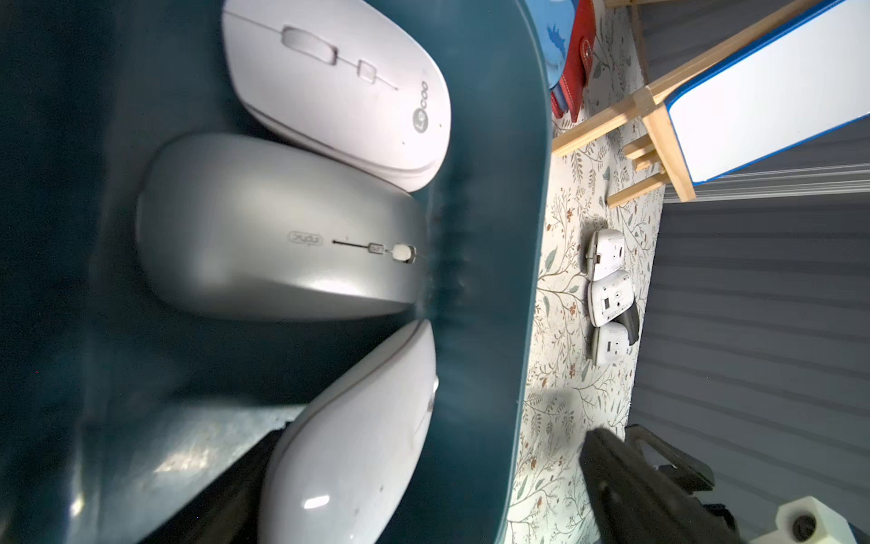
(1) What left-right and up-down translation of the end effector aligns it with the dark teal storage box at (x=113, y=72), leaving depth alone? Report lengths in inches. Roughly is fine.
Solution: 4 in left and 4 in up, roughly.
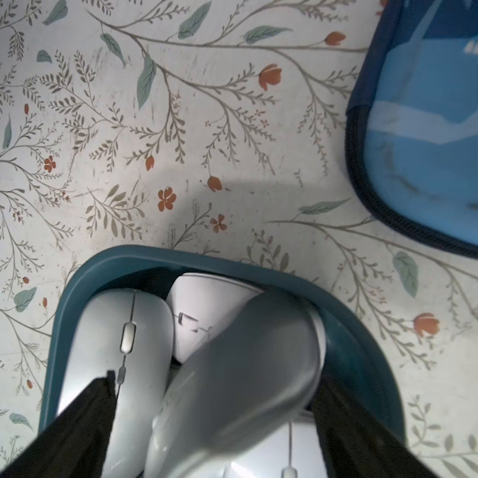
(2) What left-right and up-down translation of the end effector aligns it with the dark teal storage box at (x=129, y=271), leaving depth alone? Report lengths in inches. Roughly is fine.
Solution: 2 in left and 0 in up, roughly.
